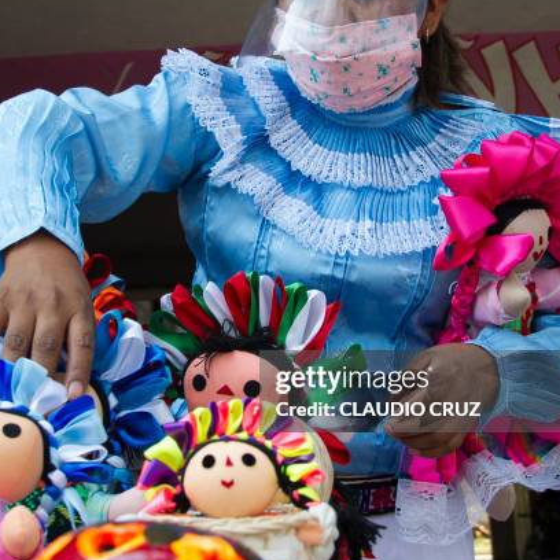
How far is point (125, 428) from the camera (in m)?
1.078
